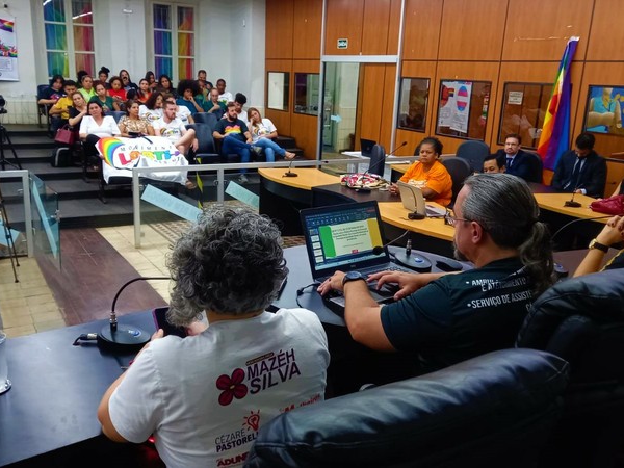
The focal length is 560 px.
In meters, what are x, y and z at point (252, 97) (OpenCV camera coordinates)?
(-1.23, -2.80, 11.49)

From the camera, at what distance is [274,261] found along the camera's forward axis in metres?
1.21

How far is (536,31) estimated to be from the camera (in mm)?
6541

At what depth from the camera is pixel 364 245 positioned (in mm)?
2357

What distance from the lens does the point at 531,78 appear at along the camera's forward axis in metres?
6.63

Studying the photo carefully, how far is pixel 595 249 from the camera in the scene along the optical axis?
2.44 meters

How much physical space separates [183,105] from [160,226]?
3907 mm

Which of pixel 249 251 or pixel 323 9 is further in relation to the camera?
pixel 323 9

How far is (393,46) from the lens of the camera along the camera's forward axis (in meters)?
8.48

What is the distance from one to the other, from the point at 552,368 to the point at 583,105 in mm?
6037

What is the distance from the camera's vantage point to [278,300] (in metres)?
2.12

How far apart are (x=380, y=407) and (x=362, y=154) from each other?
232 inches

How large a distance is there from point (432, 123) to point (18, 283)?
5.74m

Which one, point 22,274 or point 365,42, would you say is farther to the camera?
point 365,42

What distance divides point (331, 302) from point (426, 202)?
2482 mm

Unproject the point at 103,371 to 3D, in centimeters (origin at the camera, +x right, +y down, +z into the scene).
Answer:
(-58, 38, 155)

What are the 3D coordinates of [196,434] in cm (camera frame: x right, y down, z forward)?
(-23, 39, 110)

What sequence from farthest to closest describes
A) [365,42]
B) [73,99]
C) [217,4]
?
1. [217,4]
2. [365,42]
3. [73,99]

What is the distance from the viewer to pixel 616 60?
5.79 meters

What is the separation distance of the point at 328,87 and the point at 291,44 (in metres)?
1.33

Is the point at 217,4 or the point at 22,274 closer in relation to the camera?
the point at 22,274

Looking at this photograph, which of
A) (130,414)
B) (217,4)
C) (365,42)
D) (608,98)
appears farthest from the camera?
(217,4)

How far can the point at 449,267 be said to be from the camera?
95.3 inches
